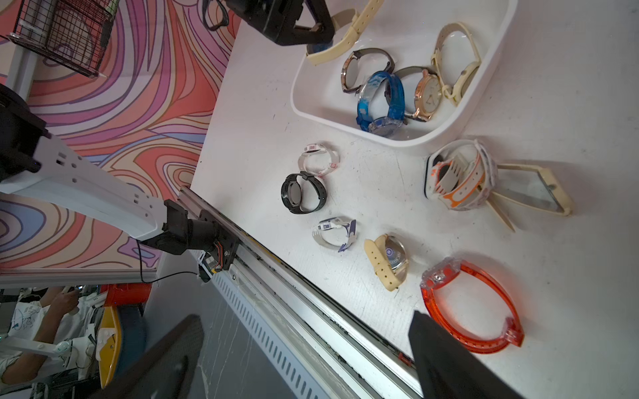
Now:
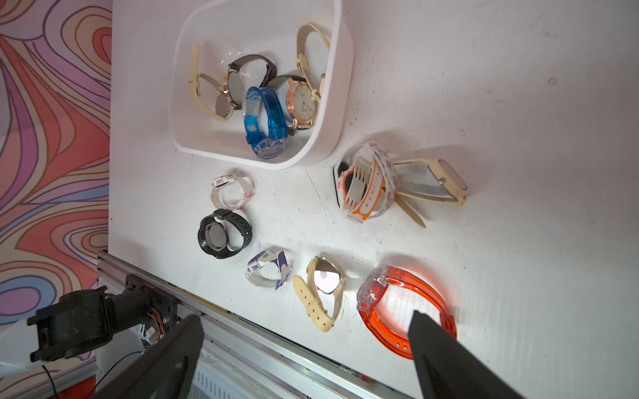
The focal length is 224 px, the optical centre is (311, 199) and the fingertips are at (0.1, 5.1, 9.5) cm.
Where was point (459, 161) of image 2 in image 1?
[569, 179]
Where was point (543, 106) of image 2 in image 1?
out of view
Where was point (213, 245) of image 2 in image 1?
[291, 200]
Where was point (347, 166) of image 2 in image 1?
[443, 159]
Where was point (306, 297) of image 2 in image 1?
[376, 258]
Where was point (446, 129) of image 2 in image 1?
[566, 146]
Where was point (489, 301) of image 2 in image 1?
[567, 323]
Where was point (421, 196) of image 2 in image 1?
[520, 201]
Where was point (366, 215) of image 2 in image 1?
[457, 203]
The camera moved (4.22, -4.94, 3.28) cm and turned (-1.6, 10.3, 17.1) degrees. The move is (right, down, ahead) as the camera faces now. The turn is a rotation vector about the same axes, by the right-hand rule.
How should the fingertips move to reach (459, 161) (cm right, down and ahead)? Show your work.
Same point in image 1: (569, 179)
Lens distortion: small
With the camera's turn undone = (569, 179) rotated by (1.6, -10.3, -17.1) degrees = (478, 118)
Shift in y = 118 - 161 = -43 px
Pixels from centre = 118 - 199 = -81 px
Depth = (focal length · move down - pixels from centre · move ahead) / shift = (224 · (-4.94) - (-81) · 3.28) / (-43) = (-1106.56 - (-265.68)) / (-43) = -840.88 / (-43) = 19.6 cm
Right of the camera ≈ 12.9 cm
Down from the camera ≈ -3.1 cm
From the fingertips = (right, down, depth) - fingertips = (12.9, -3.1, 19.6) - (0.1, 5.1, 9.5) = (12.8, -8.2, 10.1) cm
Between the fingers? no
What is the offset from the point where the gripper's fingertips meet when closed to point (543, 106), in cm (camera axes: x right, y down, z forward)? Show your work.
Same point in image 1: out of view, so can't triangulate
Depth by eye ≈ 16.2 cm
Right of the camera ≈ 16.9 cm
Down from the camera ≈ -6.3 cm
From the fingertips = (right, down, depth) - fingertips = (16.9, -6.3, 16.2) - (0.1, 5.1, 9.5) = (16.8, -11.4, 6.7) cm
Between the fingers? no
